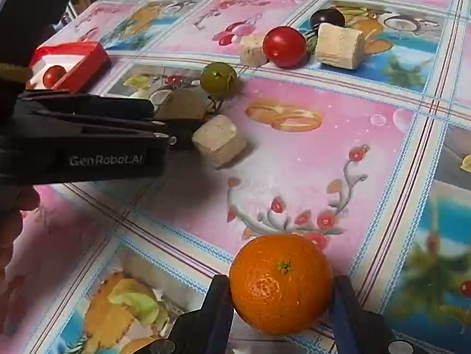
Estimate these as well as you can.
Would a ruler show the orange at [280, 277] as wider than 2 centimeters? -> Yes
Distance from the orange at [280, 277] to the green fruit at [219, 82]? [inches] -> About 6.3 inches
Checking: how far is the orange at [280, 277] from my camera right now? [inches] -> About 4.0 inches
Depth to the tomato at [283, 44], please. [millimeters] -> About 220 millimeters
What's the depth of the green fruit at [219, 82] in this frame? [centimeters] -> About 22.0 centimeters
